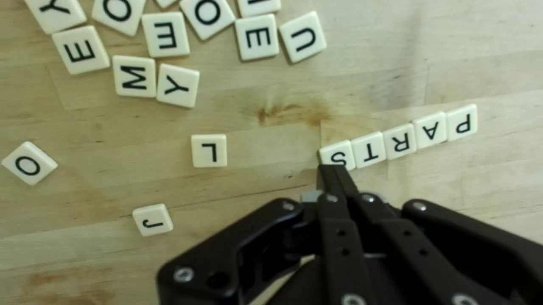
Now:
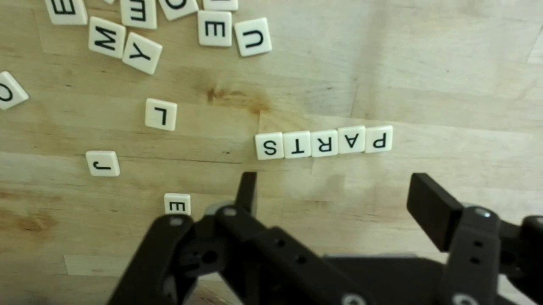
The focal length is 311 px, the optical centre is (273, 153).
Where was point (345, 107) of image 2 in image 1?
[417, 95]
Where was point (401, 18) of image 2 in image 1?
out of view
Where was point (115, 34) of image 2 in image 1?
[144, 69]
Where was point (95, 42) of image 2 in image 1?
[122, 85]
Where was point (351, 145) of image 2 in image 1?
[431, 137]
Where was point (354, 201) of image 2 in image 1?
[439, 198]
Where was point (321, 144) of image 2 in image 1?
[397, 143]
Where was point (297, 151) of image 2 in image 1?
[370, 157]
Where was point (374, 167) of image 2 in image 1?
[458, 155]
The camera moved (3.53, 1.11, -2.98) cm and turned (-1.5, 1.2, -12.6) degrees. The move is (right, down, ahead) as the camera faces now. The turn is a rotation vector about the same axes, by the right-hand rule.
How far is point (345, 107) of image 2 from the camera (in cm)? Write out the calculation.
Same point in image 1: (417, 95)
Lens distortion: small
Corrected for the turn = (417, 95) rotated by (1.5, -1.2, 12.6) degrees = (420, 119)
Parallax in x = 420 - 345 = 75 px
Pixels from centre = 420 - 273 = 147 px
Depth = (focal length * move right - pixels from centre * move ahead) / parallax = (311 * 3.53 - 147 * (-2.98)) / 75 = (1097.83 - (-438.06)) / 75 = 1535.89 / 75 = 20.5 cm
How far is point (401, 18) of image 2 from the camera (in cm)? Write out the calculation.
Same point in image 1: out of view, so can't triangulate
Estimated depth ≈ 18.1 cm
